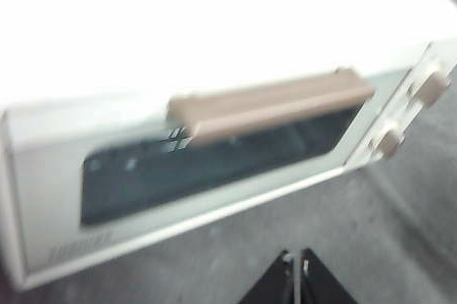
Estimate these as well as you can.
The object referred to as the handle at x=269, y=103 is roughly 0.135 metres long.
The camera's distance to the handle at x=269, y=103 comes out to 0.267 metres.
